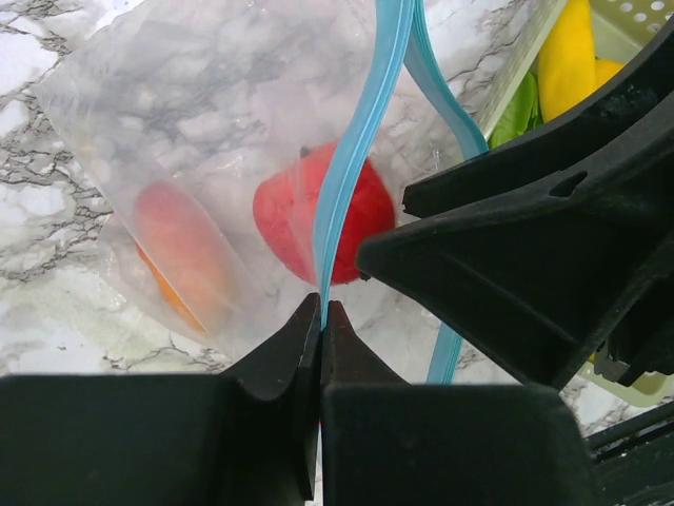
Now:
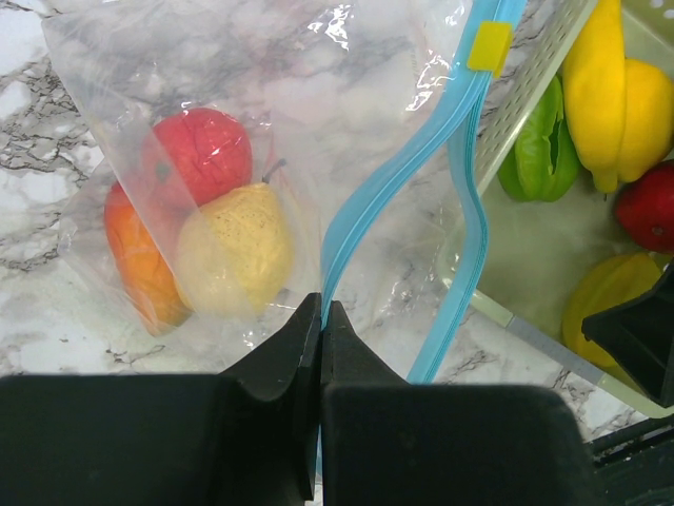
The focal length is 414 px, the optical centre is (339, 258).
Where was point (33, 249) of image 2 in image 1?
[31, 260]
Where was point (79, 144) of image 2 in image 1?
[74, 159]
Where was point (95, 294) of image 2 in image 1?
[91, 302]
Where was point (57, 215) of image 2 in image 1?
[54, 226]
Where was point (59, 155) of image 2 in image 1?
[56, 169]
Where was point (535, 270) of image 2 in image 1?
hidden
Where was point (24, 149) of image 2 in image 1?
[23, 164]
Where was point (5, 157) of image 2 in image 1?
[5, 172]
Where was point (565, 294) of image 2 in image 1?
hidden
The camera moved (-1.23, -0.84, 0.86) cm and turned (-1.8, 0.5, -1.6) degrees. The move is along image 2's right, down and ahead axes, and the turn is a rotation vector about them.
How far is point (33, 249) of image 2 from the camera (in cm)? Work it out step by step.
Match in image 1: (31, 260)
Lens distortion: small
With the camera's turn undone = (31, 260) rotated by (1.8, -0.5, 1.6) degrees = (25, 238)
Disparity in y = 238 − 249 = -11 px
Pixels from centre = 238 − 258 = -20 px
Depth = (focal length × move down − pixels from centre × move ahead) ÷ disparity = (414 × (-0.84) − (-20) × 0.86) ÷ (-11) = (-347.76 − (-17.2)) ÷ (-11) = -330.56 ÷ (-11) = 30.1 cm
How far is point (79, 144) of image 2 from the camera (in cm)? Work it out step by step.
Match in image 1: (74, 159)
Lens distortion: small
With the camera's turn undone = (74, 159) rotated by (1.8, -0.5, 1.6) degrees = (70, 137)
Disparity in x = 70 − 79 = -9 px, too small to triangulate
Depth by eye ≈ 30.2 cm
